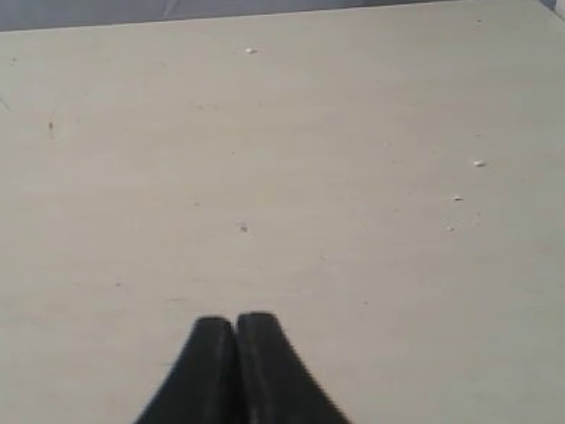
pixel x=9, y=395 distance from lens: 0.318 meters
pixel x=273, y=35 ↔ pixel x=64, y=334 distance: 0.366 meters
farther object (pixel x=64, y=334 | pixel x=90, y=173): pixel x=90, y=173
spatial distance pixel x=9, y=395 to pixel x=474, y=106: 0.368 meters
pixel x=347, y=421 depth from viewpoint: 0.083 meters
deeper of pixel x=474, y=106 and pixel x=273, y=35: pixel x=273, y=35
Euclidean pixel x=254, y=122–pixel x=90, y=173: 0.123 meters
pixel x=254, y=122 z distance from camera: 0.508 meters
